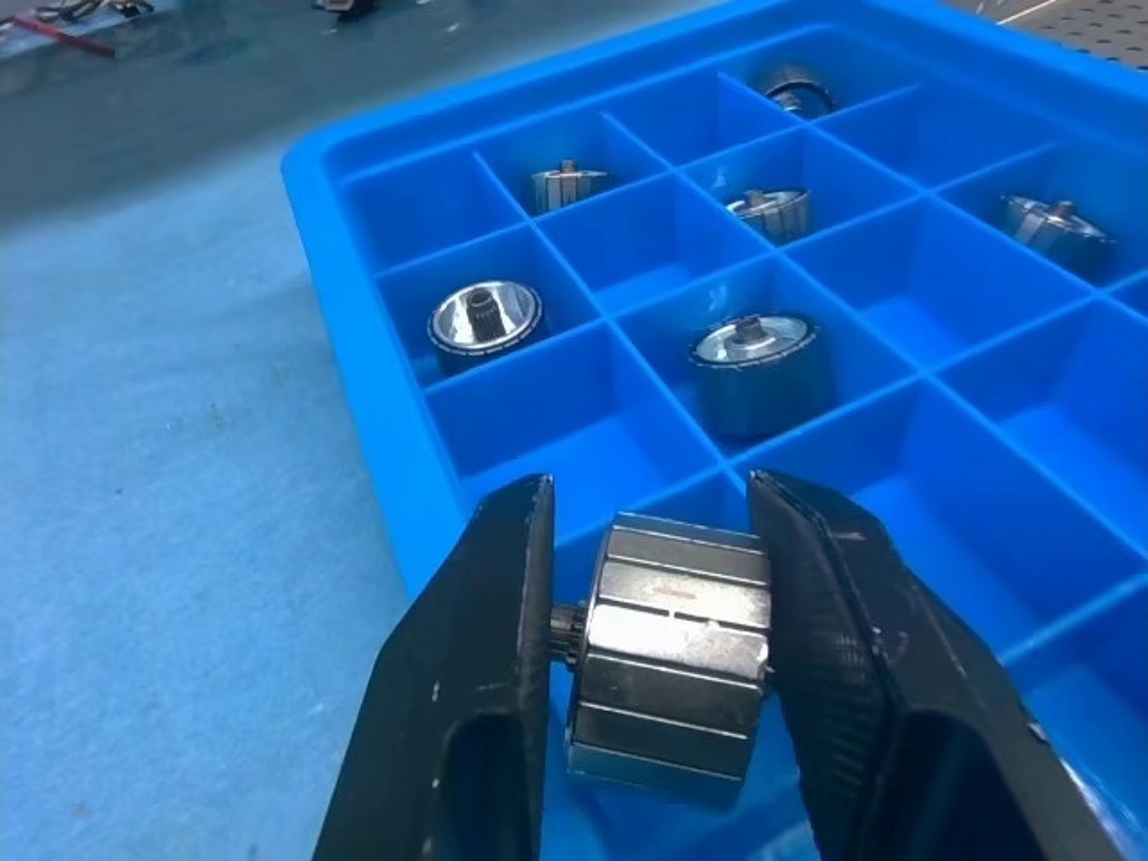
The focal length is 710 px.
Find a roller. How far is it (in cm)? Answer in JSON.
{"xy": [669, 648], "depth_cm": 8.2}
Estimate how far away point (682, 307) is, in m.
0.192
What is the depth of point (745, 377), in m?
0.179
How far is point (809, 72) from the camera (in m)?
0.268
